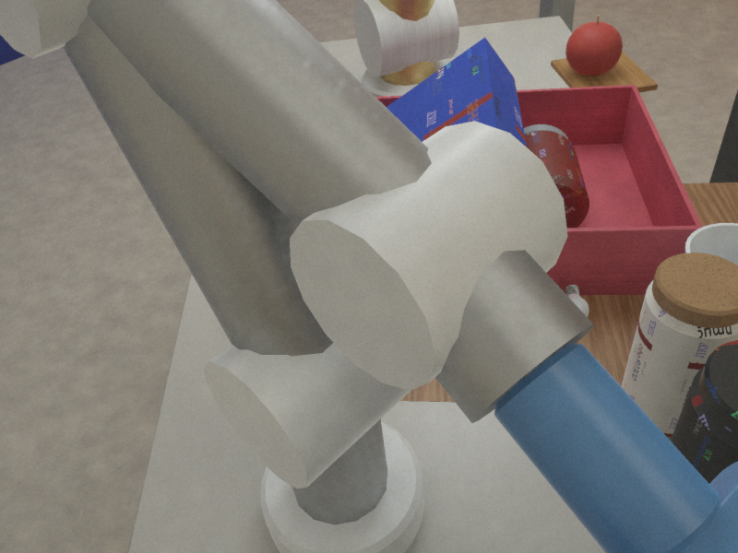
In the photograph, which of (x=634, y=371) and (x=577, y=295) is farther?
(x=577, y=295)

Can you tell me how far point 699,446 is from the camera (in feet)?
1.178

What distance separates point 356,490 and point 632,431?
0.674 feet

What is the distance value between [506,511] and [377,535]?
9.9 centimetres

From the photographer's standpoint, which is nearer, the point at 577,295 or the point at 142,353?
the point at 577,295

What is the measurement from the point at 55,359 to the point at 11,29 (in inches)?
66.25

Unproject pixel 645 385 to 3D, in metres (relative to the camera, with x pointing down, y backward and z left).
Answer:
(0.077, -0.462, -0.195)

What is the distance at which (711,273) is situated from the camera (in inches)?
16.61

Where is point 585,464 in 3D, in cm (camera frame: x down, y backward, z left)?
(6.9, -24.0, -7.9)

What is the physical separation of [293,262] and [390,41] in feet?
1.948

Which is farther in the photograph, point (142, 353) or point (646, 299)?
point (142, 353)

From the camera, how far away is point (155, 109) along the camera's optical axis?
0.280 m

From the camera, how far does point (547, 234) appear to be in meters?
0.281

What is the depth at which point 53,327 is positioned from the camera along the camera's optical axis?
1.869 metres

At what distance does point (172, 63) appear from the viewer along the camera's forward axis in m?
0.259

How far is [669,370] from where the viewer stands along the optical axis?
17.22 inches

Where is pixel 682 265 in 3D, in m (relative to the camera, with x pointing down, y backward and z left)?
(-0.007, -0.429, -0.205)

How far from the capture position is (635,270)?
0.577 m

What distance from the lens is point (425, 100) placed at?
68.2 cm

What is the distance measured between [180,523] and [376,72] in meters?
0.605

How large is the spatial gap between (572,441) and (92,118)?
2.971 meters

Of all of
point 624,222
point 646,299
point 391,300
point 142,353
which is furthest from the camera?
point 142,353

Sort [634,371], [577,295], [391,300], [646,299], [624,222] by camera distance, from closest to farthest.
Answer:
[391,300], [646,299], [634,371], [577,295], [624,222]
